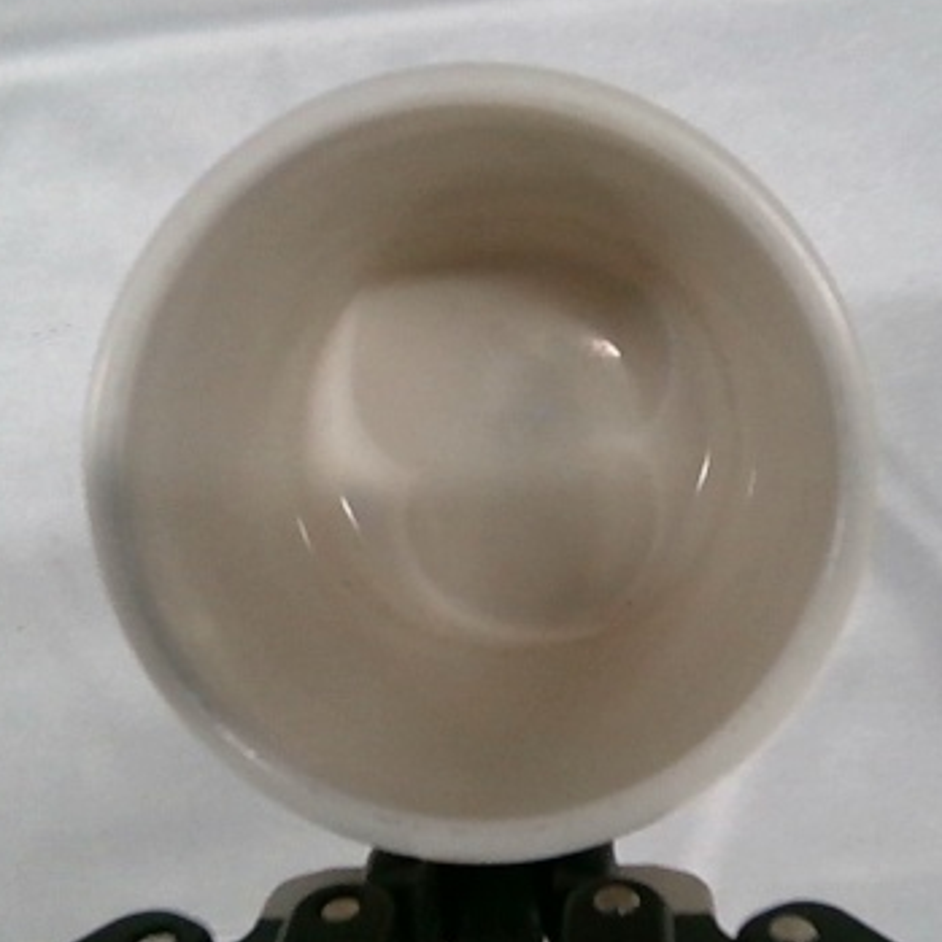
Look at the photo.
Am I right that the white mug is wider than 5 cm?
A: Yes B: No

A

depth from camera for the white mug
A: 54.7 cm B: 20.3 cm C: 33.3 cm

B

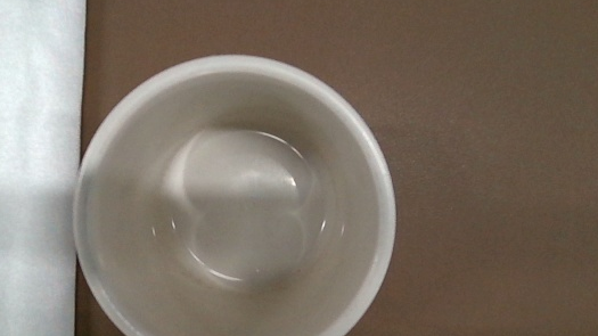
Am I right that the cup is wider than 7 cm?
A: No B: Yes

B

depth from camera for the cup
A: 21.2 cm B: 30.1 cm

A

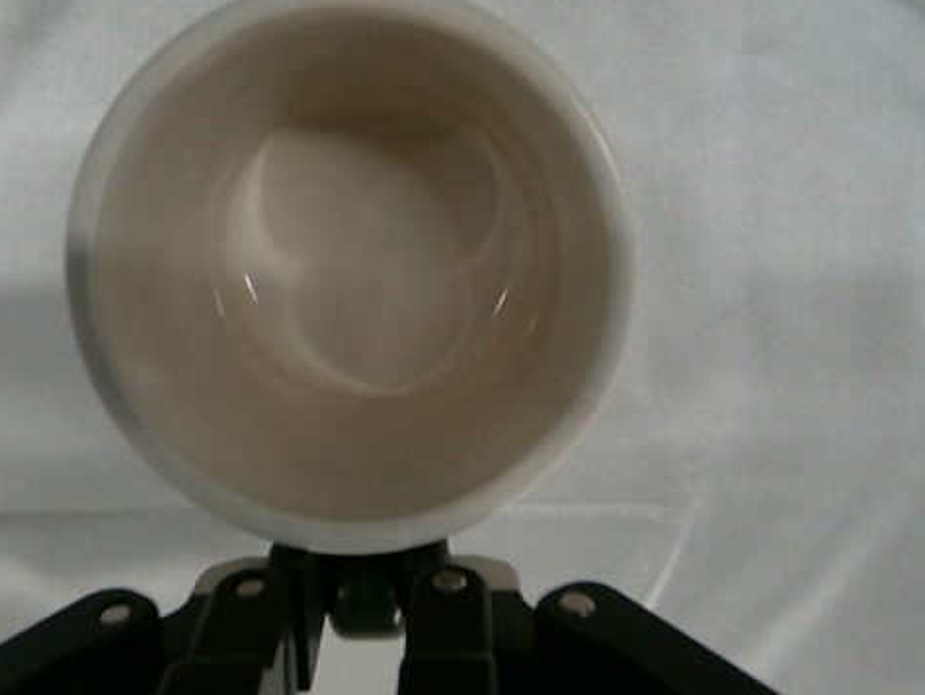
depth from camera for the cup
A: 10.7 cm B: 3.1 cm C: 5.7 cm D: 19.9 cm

D

